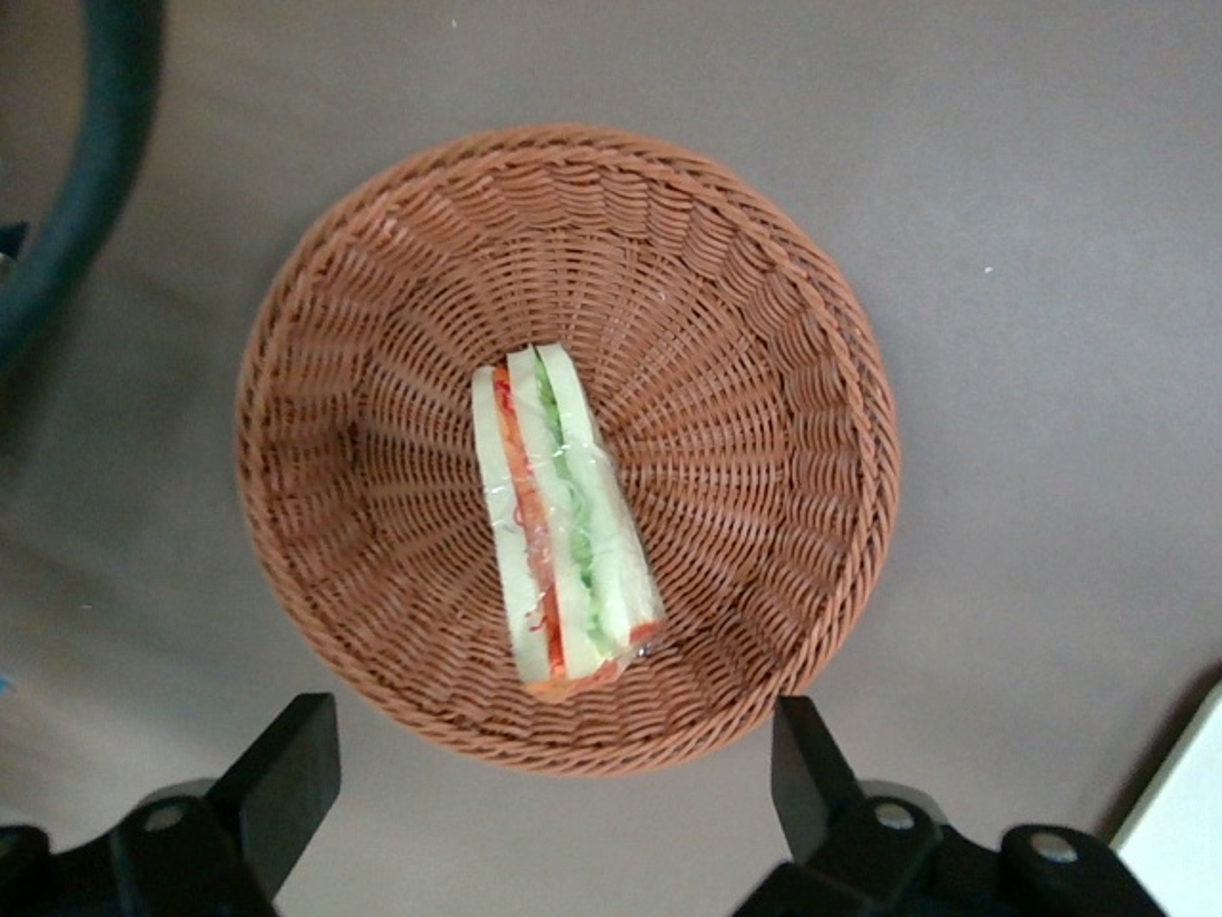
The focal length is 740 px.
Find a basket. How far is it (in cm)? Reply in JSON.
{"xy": [764, 325], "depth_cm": 32.9}
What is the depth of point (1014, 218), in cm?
32.9
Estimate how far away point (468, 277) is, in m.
0.346
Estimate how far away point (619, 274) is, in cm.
33.8
